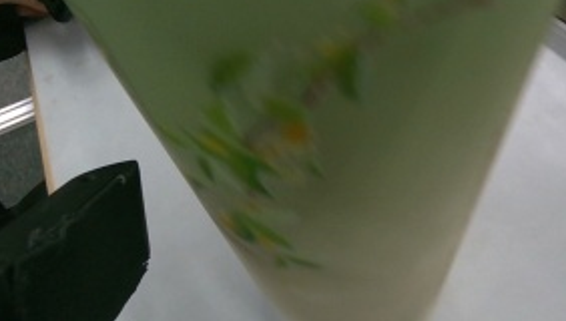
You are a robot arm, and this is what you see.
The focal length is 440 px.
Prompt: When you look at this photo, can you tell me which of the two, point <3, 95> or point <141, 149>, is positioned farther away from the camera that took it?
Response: point <3, 95>

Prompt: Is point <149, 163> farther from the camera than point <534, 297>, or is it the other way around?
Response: point <149, 163>

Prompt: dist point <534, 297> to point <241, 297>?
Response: 12.3 cm

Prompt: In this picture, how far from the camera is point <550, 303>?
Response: 16.8 cm

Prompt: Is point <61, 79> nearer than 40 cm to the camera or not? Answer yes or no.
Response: yes

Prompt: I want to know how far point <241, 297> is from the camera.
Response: 19.5 cm

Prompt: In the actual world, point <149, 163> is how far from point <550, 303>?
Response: 20.5 cm

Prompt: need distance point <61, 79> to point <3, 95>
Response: 122.8 cm

